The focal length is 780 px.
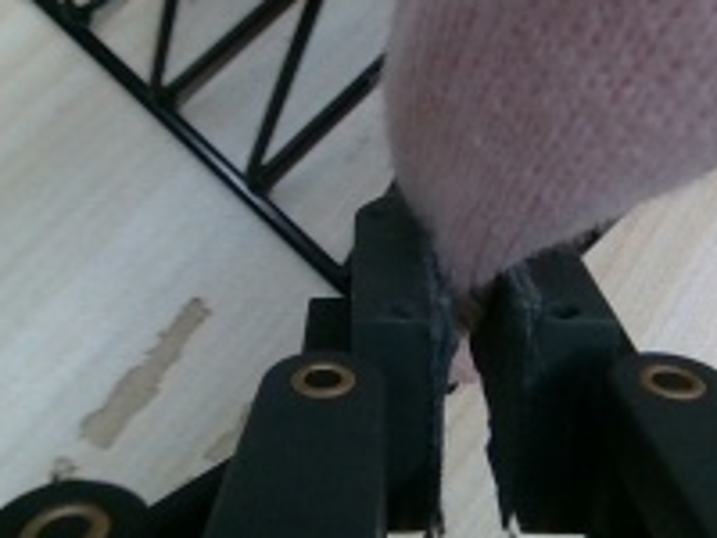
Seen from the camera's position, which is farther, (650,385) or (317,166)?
(317,166)

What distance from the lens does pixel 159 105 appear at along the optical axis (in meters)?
0.191

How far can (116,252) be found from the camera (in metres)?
0.186

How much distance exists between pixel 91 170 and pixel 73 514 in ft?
0.476

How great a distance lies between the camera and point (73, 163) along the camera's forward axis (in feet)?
0.627

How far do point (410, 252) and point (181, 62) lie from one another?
12.7 cm

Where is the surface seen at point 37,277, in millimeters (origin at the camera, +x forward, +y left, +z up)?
(185, 75, -2)

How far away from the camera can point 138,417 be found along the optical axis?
17.9 cm

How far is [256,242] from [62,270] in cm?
4.6

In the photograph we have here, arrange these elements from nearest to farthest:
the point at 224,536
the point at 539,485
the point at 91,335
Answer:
the point at 224,536, the point at 539,485, the point at 91,335

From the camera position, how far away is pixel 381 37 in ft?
0.648

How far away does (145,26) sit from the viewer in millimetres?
199

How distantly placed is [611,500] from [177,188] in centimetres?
14.0

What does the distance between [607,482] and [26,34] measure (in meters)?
0.183

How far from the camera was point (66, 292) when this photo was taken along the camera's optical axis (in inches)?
7.27

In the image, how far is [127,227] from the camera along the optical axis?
0.616ft

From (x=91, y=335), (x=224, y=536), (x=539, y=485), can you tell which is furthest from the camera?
(x=91, y=335)

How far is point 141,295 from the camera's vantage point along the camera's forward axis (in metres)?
0.185

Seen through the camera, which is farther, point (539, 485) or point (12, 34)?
point (12, 34)

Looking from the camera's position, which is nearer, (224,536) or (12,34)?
(224,536)

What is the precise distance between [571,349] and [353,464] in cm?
2.5

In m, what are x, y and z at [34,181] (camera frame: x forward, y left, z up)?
(0.190, 0.079, 0.022)

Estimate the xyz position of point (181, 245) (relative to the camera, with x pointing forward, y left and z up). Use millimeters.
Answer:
(187, 42, 6)
